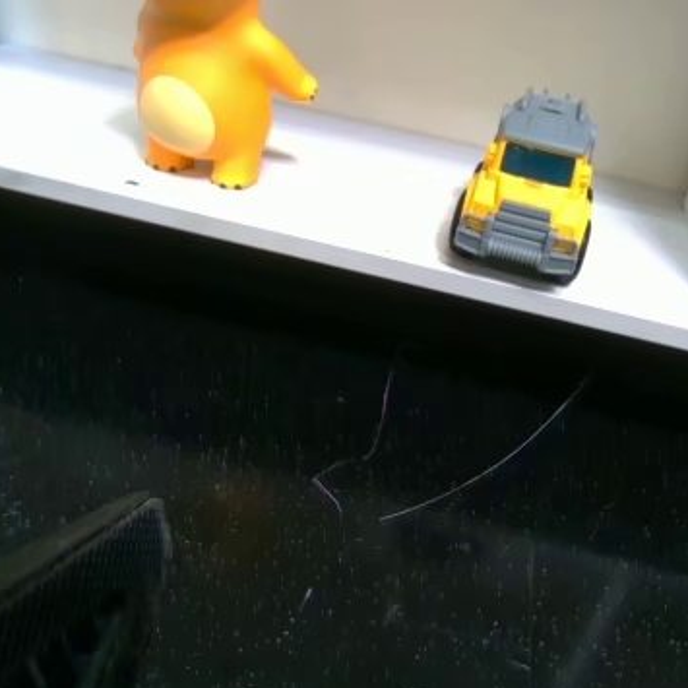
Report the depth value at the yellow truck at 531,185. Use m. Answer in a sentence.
The yellow truck at 531,185 has a depth from the camera of 0.277 m.
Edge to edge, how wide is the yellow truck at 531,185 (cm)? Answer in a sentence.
The yellow truck at 531,185 is roughly 5.2 cm across.
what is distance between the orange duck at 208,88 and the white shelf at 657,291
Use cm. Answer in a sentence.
The orange duck at 208,88 and the white shelf at 657,291 are 23.8 cm apart.
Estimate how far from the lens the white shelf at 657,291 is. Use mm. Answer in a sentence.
The distance from the camera to the white shelf at 657,291 is 316 mm.
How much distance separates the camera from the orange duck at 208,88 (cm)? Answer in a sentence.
The orange duck at 208,88 lies at roughly 29.2 cm from the camera.
